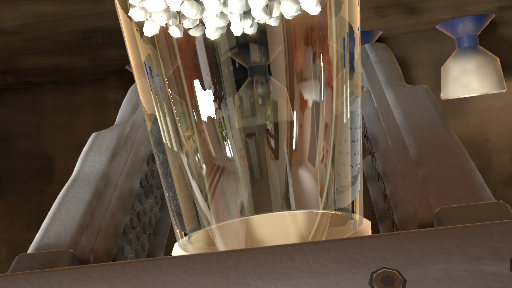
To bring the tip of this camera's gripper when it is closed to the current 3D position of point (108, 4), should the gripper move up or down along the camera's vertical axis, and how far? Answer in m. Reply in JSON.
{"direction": "up", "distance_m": 0.041}

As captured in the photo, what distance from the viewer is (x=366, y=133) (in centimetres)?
13.3

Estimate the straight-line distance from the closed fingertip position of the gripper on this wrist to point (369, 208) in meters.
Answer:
0.26

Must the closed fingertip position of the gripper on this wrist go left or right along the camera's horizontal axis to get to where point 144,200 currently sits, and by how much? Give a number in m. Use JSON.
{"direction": "left", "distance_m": 0.031}

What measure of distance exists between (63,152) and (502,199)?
37.4cm

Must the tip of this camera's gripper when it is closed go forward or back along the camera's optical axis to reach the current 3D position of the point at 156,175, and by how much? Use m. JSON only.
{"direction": "back", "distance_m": 0.024}

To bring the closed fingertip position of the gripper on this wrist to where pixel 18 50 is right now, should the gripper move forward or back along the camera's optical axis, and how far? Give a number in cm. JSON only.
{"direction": "forward", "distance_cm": 9.0}

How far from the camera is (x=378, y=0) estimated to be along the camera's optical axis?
0.24 meters

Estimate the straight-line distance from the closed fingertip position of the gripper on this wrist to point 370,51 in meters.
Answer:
0.04

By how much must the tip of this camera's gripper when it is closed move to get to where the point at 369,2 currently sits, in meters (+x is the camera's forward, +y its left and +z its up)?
(0.090, -0.058, 0.060)

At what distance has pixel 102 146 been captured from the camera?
118 mm

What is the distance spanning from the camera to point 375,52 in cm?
13.3

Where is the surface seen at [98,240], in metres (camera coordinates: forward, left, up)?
(0.091, 0.032, -0.019)

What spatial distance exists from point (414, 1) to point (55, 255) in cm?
23.3

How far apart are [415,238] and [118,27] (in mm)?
195

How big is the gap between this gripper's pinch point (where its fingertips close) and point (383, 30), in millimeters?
219

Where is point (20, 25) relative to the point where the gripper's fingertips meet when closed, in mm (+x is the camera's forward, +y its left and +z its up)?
(43, 103, 36)

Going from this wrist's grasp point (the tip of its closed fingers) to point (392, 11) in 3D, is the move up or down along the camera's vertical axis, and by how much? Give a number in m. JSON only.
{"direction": "up", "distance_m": 0.064}

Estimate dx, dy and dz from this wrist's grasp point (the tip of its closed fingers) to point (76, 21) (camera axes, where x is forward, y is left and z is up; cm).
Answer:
(4.9, 8.2, 3.9)

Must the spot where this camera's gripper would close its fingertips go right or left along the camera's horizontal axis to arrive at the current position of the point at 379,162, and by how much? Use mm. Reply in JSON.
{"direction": "right", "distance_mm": 24}
